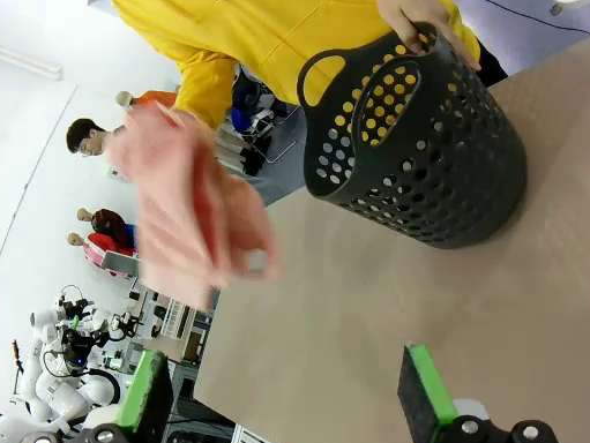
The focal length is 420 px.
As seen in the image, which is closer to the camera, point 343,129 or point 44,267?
point 343,129

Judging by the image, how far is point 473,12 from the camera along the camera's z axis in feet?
6.910

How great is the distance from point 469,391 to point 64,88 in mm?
4711

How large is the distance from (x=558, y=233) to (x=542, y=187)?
6.9 centimetres

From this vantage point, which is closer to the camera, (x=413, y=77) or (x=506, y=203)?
(x=506, y=203)

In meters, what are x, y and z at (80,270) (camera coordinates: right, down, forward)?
(-2.137, 0.470, 3.775)

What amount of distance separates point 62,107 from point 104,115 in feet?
1.575

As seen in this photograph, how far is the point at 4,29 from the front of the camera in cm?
327.2

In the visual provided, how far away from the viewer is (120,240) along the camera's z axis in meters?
3.702

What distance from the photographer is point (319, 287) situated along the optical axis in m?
0.801

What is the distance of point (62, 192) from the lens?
3801 millimetres

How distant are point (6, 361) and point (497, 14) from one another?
15.788 feet

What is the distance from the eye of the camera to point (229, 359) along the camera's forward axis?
1045 millimetres

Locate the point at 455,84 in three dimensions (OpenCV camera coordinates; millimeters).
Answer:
(149, -127, 355)

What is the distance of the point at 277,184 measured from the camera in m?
3.700

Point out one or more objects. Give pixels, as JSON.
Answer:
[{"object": "towel", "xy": [188, 216]}]

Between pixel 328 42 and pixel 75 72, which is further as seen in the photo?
pixel 75 72

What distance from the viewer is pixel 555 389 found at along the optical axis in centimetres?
33.5
